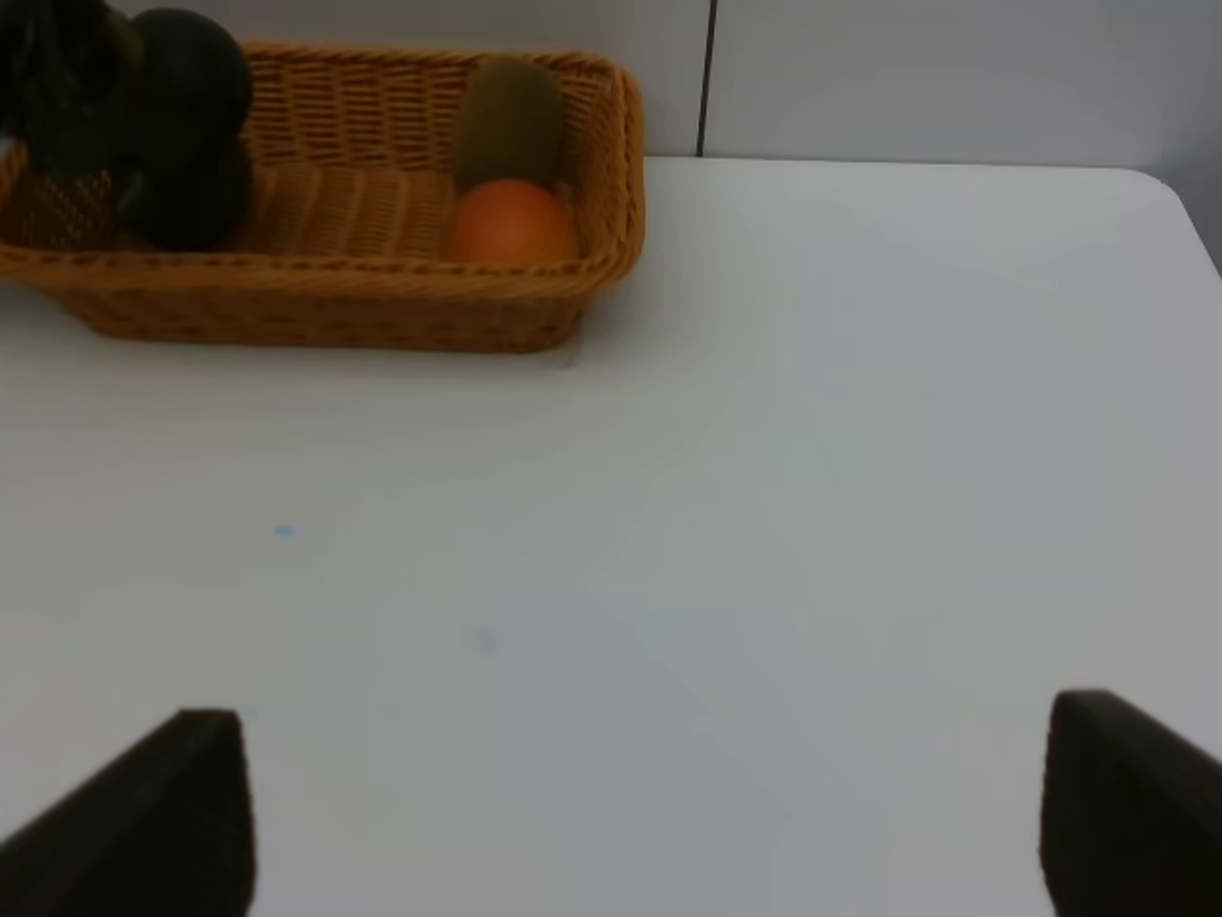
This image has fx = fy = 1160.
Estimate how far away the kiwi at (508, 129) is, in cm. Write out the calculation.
Physical span ~ 6.7 cm
Opposite edges: (508, 56), (508, 178)
Span in pixels = 178 - 56 = 122 px
Depth = focal length * physical span / span in pixels = 1160 * 6.7 / 122 = 63.7 cm
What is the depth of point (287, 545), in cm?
47.9
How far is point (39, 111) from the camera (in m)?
0.465
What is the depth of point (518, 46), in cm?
66.2
